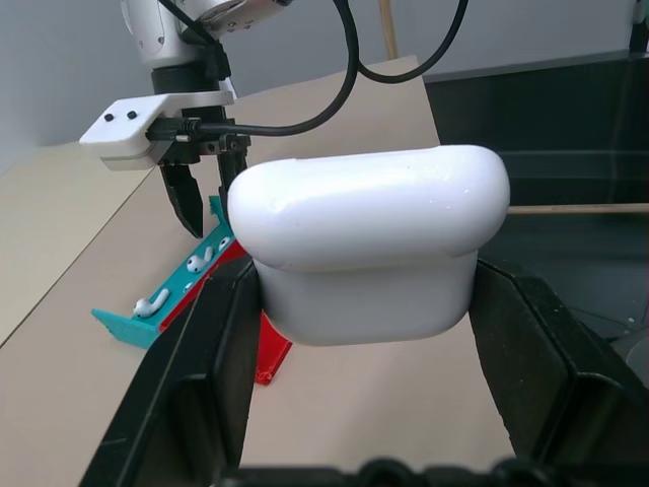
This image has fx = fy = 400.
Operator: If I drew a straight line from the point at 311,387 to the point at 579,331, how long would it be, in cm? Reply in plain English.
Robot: About 16.8 centimetres.
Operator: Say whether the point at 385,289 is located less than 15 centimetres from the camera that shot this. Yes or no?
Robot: yes
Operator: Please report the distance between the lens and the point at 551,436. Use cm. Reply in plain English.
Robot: Approximately 6.5 centimetres.
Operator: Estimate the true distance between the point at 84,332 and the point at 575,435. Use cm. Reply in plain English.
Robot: That's roughly 33.1 centimetres.
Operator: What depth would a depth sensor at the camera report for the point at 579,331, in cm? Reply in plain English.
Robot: Depth: 6.5 centimetres.
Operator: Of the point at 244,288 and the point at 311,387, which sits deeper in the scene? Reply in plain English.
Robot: Farther: the point at 311,387
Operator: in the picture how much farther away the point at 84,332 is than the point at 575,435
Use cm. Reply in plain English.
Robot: Roughly 24.1 centimetres farther from the camera.
